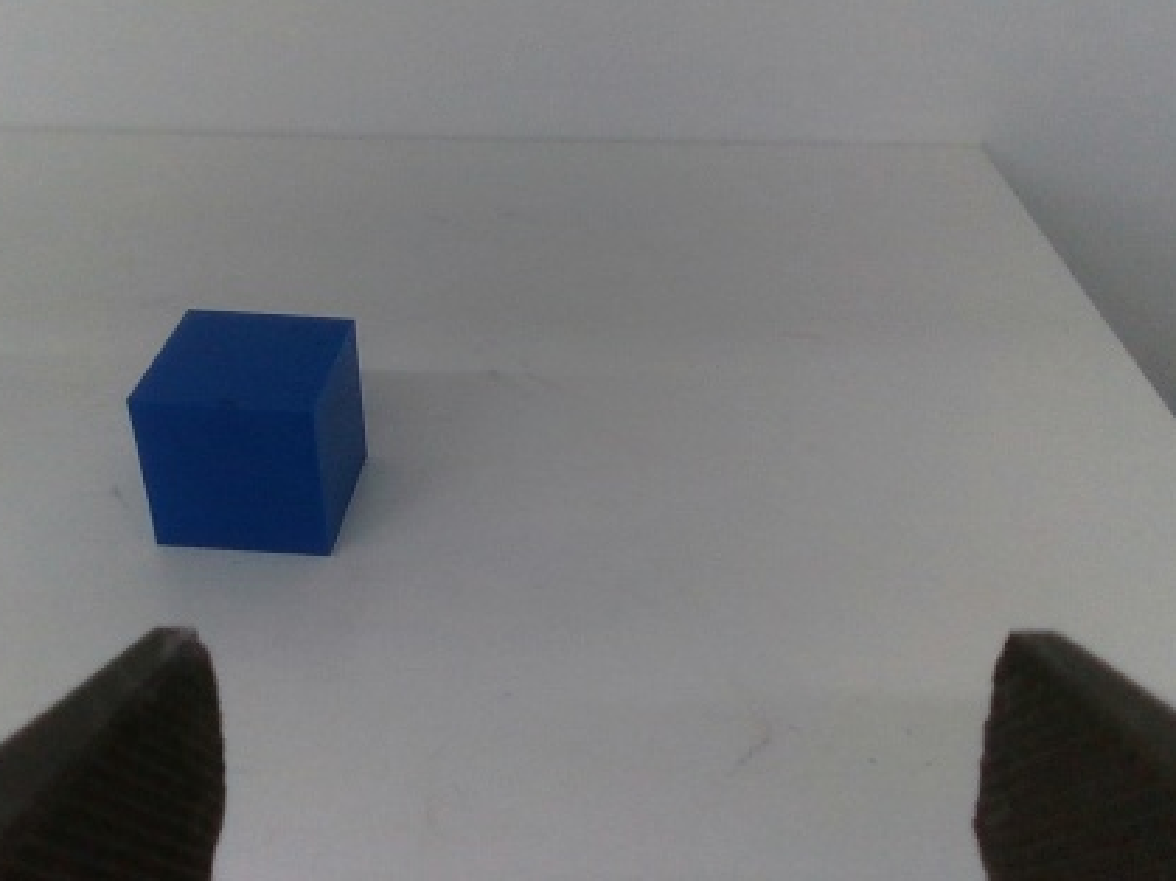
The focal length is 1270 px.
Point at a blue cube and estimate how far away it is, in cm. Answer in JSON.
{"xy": [245, 399], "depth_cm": 33.8}
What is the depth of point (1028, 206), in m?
0.65
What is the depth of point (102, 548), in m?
0.37
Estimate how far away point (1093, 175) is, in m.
0.64
